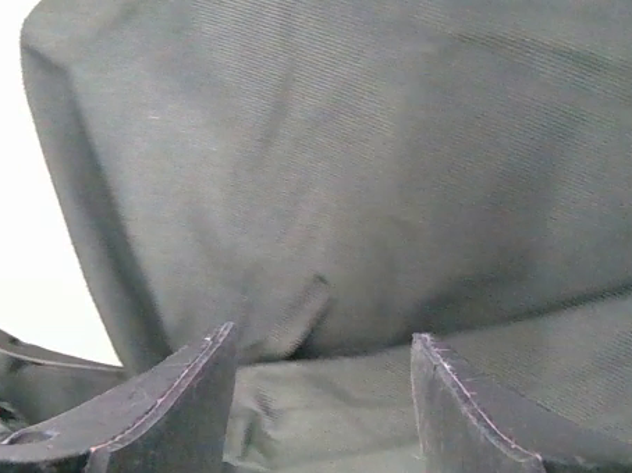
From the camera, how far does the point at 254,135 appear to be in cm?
19.8

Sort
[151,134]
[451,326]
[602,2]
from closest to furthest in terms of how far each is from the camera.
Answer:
[602,2], [451,326], [151,134]

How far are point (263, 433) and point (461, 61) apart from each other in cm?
16.8

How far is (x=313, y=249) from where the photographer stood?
0.657 ft

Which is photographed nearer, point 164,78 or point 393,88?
point 393,88

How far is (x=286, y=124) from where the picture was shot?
0.629 feet

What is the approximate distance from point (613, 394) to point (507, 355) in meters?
0.035

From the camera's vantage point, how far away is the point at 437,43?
17.1cm

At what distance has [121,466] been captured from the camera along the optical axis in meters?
0.068

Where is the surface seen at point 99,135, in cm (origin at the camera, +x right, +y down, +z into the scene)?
(-9.1, -4.2, 23.5)

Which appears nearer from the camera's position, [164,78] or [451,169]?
[451,169]

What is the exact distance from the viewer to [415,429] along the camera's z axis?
0.207 metres

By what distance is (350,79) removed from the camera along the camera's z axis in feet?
0.597

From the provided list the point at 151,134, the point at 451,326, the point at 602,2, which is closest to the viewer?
the point at 602,2

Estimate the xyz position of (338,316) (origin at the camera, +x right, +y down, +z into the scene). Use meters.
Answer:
(0.009, 0.031, 0.210)

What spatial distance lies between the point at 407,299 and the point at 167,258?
0.355 feet

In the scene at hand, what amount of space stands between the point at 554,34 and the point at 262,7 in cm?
9.5

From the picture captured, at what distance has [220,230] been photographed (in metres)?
0.220

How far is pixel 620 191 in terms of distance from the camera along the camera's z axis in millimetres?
158

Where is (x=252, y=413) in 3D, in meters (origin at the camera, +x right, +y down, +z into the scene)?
(-0.027, 0.077, 0.232)

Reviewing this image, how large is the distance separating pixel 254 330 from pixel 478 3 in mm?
145

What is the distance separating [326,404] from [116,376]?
3.84 inches

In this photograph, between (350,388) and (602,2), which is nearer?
(602,2)
